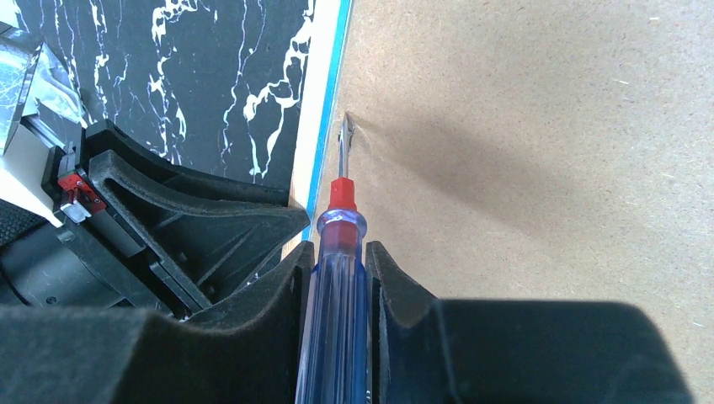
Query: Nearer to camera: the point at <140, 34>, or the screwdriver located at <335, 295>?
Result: The screwdriver located at <335, 295>.
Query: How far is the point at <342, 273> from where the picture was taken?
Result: 12.8 cm.
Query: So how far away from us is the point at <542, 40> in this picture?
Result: 14.5 cm.
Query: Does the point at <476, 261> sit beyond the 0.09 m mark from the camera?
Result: Yes.
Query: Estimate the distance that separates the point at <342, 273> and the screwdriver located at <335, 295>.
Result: 0.9 cm.
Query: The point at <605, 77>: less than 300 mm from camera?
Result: Yes.
